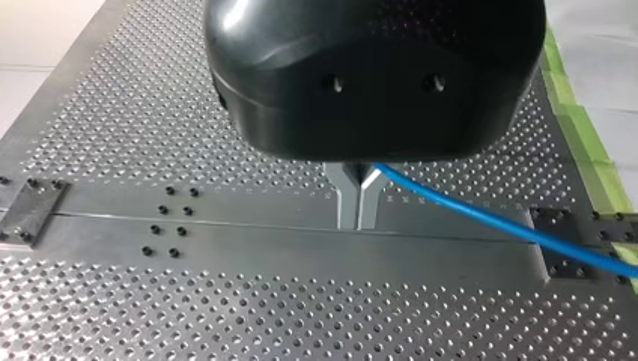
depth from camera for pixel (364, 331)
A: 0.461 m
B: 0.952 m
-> A
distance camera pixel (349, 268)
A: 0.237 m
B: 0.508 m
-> B
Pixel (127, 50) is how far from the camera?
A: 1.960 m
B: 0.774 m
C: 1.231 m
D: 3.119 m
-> B
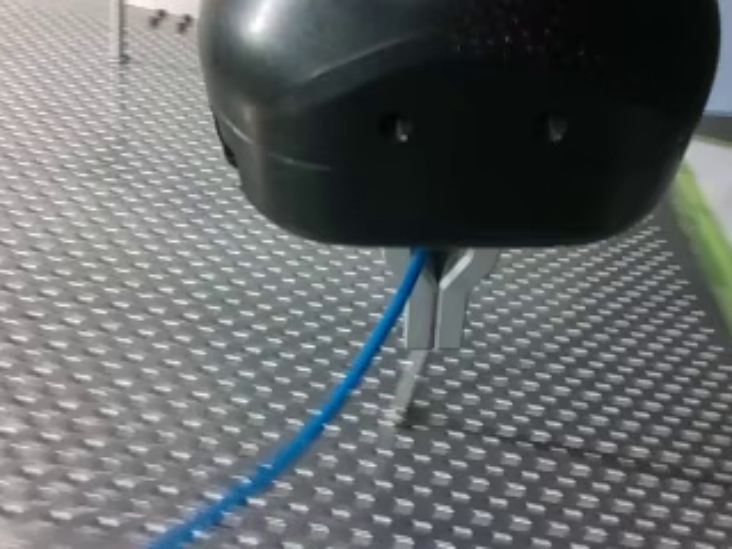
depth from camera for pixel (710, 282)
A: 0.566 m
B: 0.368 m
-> A
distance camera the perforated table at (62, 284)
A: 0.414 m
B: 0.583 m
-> A
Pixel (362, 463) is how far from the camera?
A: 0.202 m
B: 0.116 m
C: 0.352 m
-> C
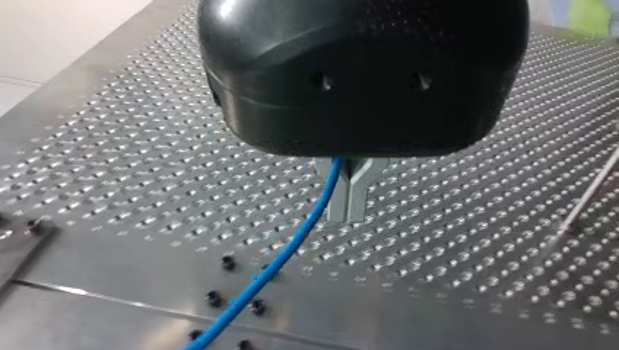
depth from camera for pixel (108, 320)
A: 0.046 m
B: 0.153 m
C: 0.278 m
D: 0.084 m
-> C
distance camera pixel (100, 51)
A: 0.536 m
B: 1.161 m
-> A
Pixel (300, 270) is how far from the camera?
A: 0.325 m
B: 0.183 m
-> A
